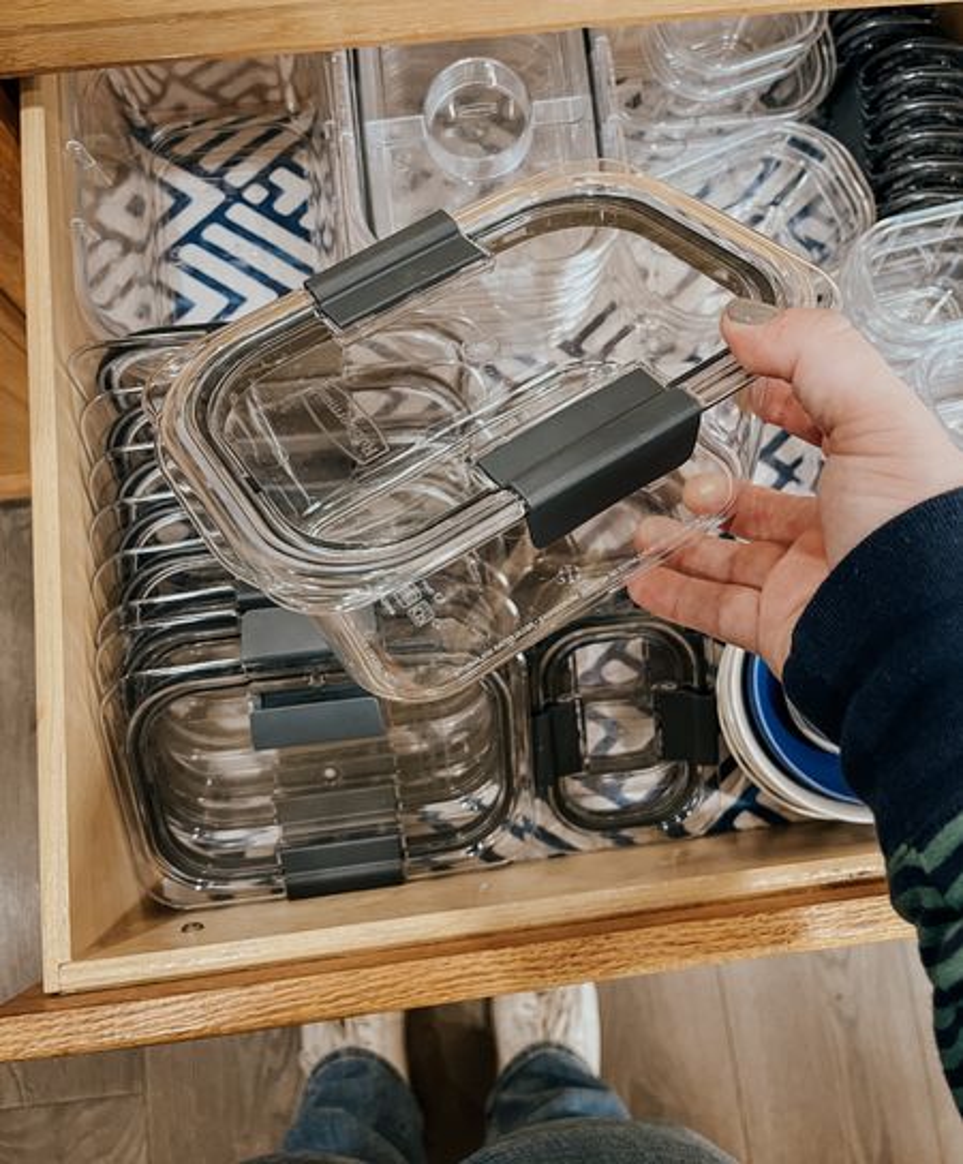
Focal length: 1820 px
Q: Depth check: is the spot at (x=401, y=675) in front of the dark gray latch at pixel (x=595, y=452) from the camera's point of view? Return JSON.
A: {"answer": false}
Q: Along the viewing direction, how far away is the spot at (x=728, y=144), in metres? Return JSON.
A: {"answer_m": 0.697}
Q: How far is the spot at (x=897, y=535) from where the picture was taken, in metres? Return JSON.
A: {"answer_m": 0.512}
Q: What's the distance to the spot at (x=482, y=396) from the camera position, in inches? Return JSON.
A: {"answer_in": 23.6}
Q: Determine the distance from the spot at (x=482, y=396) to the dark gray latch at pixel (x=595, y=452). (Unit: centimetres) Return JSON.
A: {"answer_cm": 10.7}
